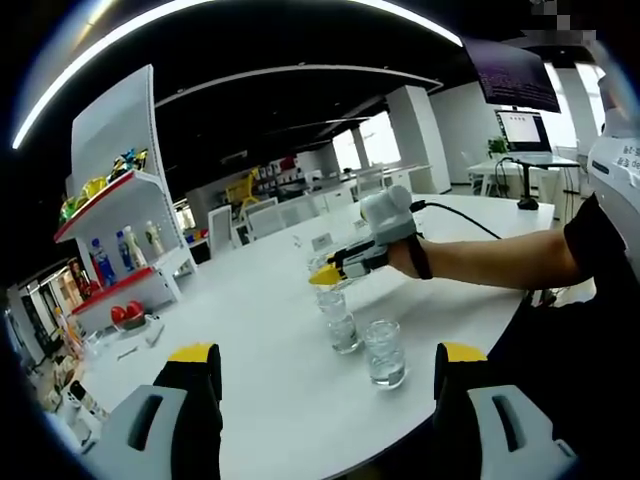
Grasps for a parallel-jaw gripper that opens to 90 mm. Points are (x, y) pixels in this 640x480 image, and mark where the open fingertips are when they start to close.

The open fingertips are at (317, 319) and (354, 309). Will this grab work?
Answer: Yes

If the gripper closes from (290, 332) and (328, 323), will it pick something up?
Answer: No

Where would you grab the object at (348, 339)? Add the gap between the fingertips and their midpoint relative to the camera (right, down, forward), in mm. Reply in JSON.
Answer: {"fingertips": [[316, 320], [356, 307]], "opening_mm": 59, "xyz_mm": [13, 98, 284]}

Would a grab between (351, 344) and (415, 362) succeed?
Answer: Yes

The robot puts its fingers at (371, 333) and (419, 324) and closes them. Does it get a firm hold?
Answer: No

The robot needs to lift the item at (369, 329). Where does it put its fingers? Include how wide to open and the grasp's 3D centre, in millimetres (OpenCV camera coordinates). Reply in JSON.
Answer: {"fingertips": [[357, 355], [411, 344]], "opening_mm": 59, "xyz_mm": [61, 113, 199]}

